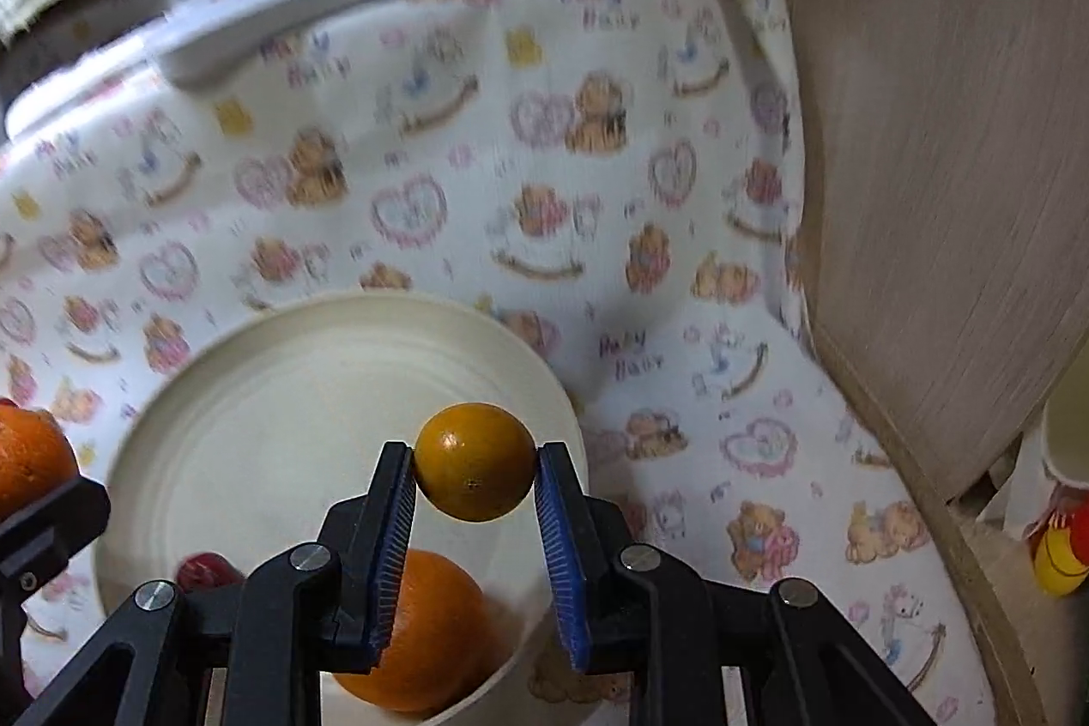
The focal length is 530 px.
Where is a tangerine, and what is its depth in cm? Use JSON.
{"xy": [420, 636], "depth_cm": 11.4}
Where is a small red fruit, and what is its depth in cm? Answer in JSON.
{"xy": [205, 573], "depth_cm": 15.1}
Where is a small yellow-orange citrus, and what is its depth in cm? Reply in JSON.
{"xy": [475, 462], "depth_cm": 11.0}
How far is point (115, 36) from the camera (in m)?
0.247
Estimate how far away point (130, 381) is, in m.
0.255
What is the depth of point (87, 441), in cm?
23.0
